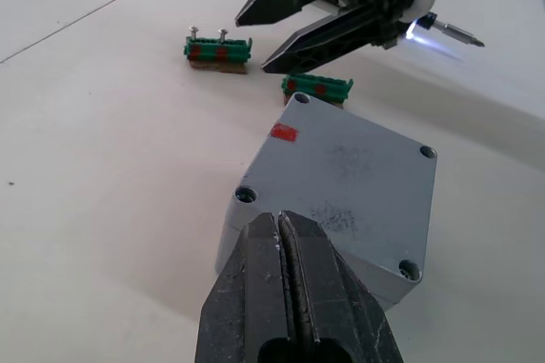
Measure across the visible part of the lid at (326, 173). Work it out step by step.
True span ≈ 6.8 cm
Opposite edges: (263, 144), (428, 219)
Span in the image = √((428 - 263)² + (219 - 144)²) = 181 px
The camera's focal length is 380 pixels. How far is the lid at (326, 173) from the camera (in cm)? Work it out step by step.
Depth = focal length · true span / span in the image = 380 · 6.8 / 181 = 14.3 cm
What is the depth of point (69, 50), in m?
0.24
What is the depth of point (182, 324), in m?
0.15
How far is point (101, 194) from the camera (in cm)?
17.6
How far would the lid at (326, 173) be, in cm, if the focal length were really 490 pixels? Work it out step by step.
Depth = focal length · true span / span in the image = 490 · 6.8 / 181 = 18.4 cm
